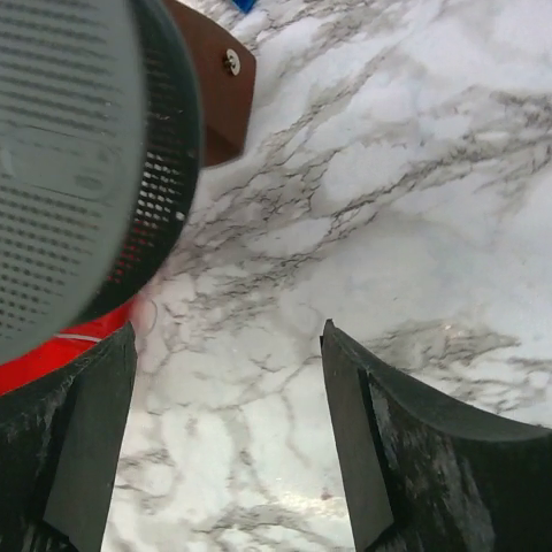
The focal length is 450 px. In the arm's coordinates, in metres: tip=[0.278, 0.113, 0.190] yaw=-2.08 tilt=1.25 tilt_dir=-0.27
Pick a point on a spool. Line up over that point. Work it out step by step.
Spool: at (2, 173)
Spot straight below the gripper: (400, 374)
Offset right in the picture ≈ -0.059 m
Offset up in the picture ≈ 0.057 m
Picture right, in the arm's axes = (cos(yaw), sin(yaw)) = (cos(-2.08), sin(-2.08)) = (-0.487, -0.873)
Picture up, in the arm's axes = (-sin(yaw), cos(yaw)) = (0.873, -0.487)
Move = offset right · picture right + offset up · picture up = -0.059 · (-0.487, -0.873) + 0.057 · (0.873, -0.487) = (0.078, 0.024) m
New position = tip + move = (0.278, 0.113) + (0.078, 0.024) = (0.356, 0.137) m
Distance to move = √(0.078² + 0.024²) = 0.082 m
Lined up already (within 0.02 m)? 0.082 ≥ 0.02, so no
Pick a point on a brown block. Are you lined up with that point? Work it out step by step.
Brown block: at (215, 81)
Spot straight below the gripper: (400, 374)
Offset right in the picture ≈ -0.108 m
Offset up in the picture ≈ 0.242 m
Picture right, in the arm's axes = (cos(yaw), sin(yaw)) = (cos(-2.08), sin(-2.08)) = (-0.487, -0.873)
Picture up, in the arm's axes = (-sin(yaw), cos(yaw)) = (0.873, -0.487)
Move = offset right · picture right + offset up · picture up = -0.108 · (-0.487, -0.873) + 0.242 · (0.873, -0.487) = (0.264, -0.024) m
New position = tip + move = (0.278, 0.113) + (0.264, -0.024) = (0.542, 0.089) m
Distance to move = √(0.264² + (-0.024)²) = 0.265 m
Lined up (within 0.02 m)? 0.265 ≥ 0.02, so no
